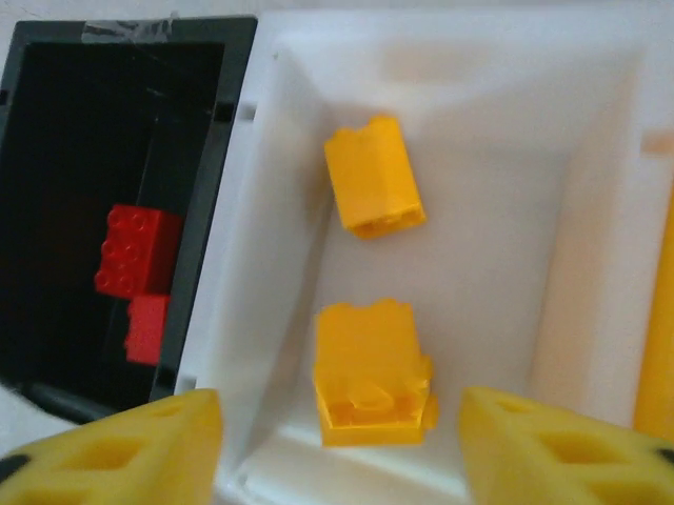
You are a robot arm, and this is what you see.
Q: I'm trying to aim at the white bin @ (590, 210) — tell me the sideways and up/down shift. Measure in cm.
A: right 7.4 centimeters, up 3.1 centimeters
Q: How far ahead of the fingertips is the white bin @ (590, 210), measured along the gripper's pointing direction? Measure in cm.
A: 4.6 centimeters
